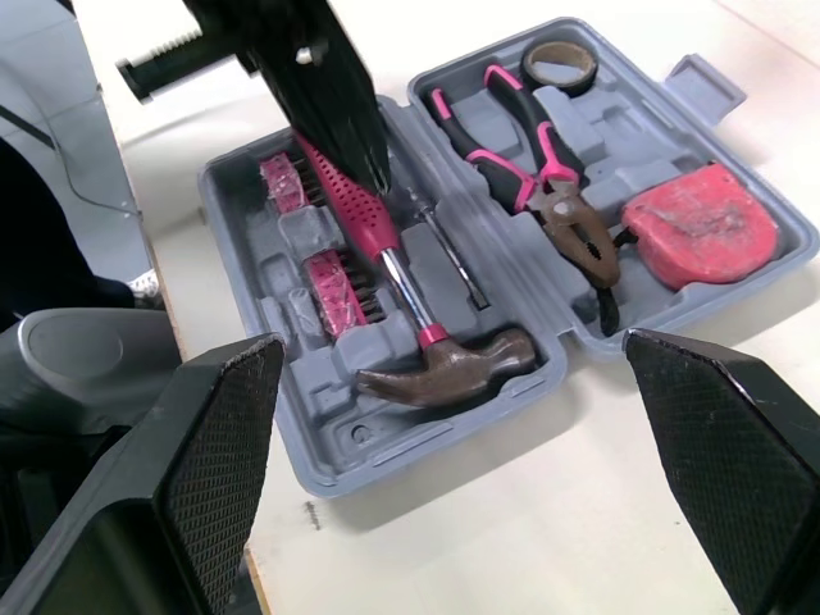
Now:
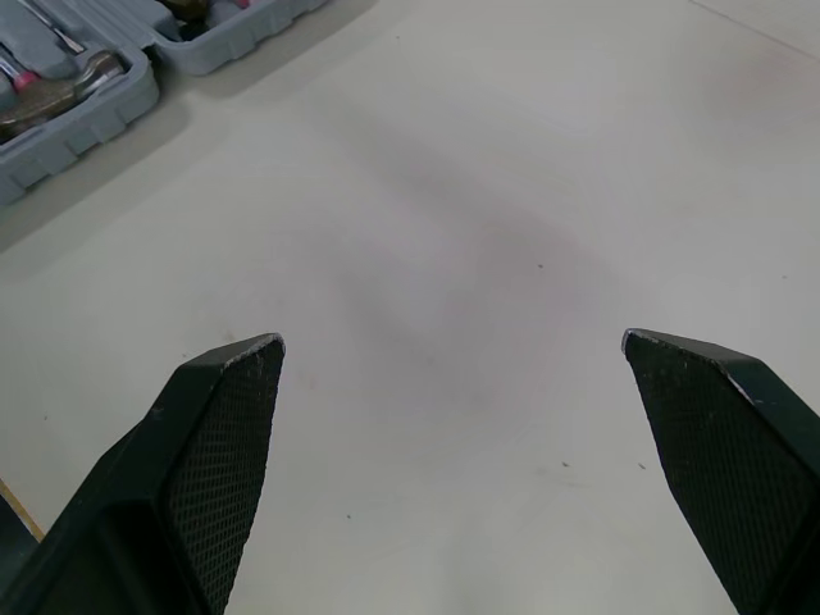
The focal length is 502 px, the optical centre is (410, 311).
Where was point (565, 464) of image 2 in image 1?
out of view
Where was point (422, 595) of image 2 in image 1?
out of view
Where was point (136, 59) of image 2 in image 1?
[553, 353]
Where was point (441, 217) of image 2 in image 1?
out of view
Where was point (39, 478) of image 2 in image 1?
out of view
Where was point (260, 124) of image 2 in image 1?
hidden
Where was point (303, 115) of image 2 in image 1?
hidden
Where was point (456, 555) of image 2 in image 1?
out of view
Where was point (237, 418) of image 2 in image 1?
on the gripper
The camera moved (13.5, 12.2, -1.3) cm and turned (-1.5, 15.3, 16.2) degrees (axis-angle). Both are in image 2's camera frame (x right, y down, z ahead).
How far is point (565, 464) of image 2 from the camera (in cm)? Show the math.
Same point in image 1: out of view, so can't triangulate
Depth ≈ 15.5 cm
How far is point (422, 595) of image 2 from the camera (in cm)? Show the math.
Same point in image 1: out of view, so can't triangulate
Depth ≈ 14.7 cm
